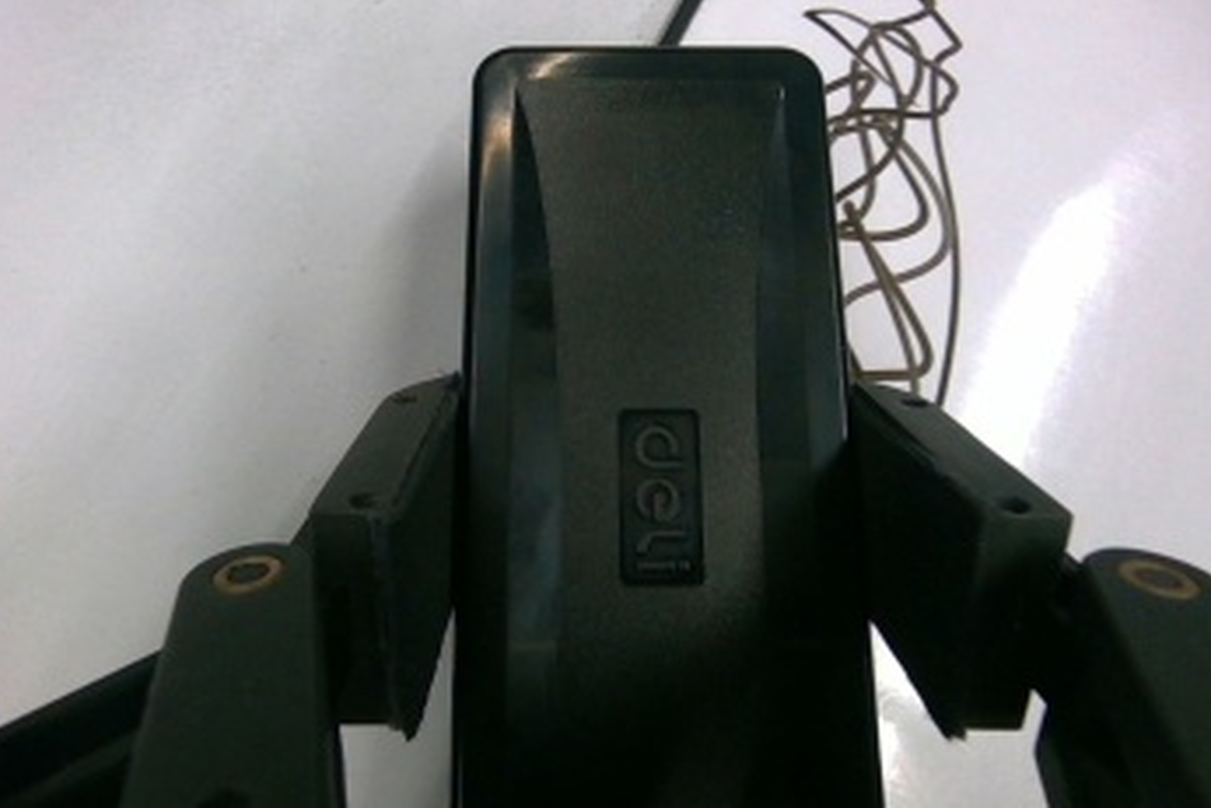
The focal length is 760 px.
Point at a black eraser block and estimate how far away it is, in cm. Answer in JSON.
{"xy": [656, 404], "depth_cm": 8.1}
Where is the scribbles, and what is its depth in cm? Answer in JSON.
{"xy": [890, 180], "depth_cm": 13.3}
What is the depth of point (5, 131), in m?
0.14
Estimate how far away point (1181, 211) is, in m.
0.13
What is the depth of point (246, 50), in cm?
14.3
